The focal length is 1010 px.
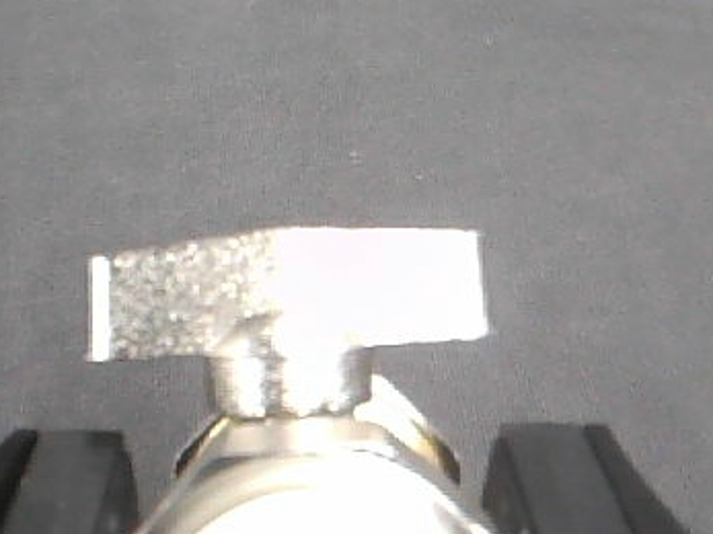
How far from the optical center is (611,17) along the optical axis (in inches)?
24.21

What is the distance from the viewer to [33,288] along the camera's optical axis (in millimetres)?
513

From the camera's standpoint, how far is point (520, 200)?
0.542 metres

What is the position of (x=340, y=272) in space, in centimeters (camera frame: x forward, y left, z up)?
(11.1, 0.2, -0.1)

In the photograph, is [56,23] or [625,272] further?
[56,23]

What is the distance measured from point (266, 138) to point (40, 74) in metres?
0.149

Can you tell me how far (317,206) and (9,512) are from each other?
1.462 ft

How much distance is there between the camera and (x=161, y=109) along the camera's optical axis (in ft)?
1.897

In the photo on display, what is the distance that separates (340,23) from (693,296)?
26.1cm

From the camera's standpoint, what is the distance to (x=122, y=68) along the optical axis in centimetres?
59.6

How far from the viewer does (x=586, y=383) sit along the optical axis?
485 mm

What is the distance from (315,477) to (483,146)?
475mm

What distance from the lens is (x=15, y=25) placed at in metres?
0.618

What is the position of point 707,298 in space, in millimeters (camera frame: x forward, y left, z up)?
(510, -171, -15)

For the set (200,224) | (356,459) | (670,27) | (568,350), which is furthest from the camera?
(670,27)

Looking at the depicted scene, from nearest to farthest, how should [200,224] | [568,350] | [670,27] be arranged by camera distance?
[568,350]
[200,224]
[670,27]

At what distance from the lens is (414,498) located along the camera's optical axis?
0.332ft

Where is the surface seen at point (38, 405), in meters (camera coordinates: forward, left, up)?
(0.480, 0.152, -0.066)

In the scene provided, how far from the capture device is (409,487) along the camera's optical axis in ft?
0.335

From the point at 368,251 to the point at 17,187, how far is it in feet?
1.562

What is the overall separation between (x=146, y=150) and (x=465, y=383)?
22.2 centimetres

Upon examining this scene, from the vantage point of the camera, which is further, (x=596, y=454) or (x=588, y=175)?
(x=588, y=175)
